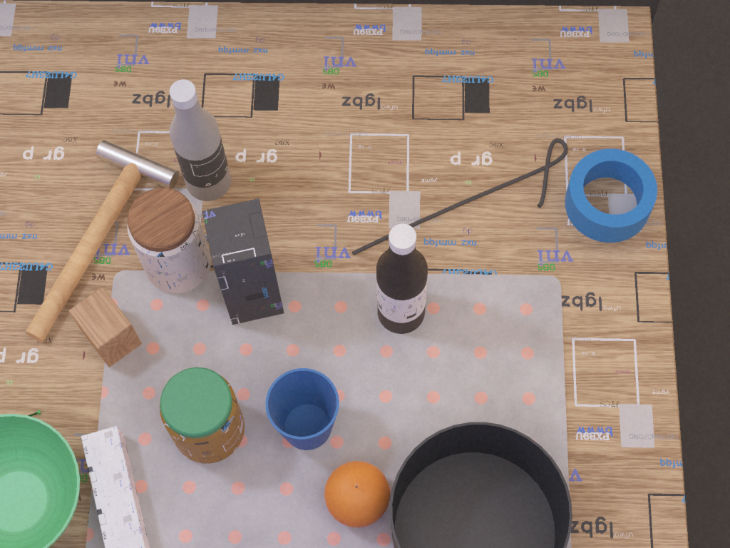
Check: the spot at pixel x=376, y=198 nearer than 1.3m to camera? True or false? False.
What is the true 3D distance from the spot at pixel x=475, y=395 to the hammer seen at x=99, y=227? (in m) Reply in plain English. The distance of the spot at pixel x=475, y=395 from the hammer seen at x=99, y=227 is about 0.52m.
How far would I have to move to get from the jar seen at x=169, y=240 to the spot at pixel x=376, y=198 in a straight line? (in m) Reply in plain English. The estimated distance from the spot at pixel x=376, y=198 to the jar seen at x=169, y=240 is 0.31m.
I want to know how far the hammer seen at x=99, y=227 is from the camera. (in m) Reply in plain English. In this image, the depth of the hammer seen at x=99, y=227 is roughly 1.66m.
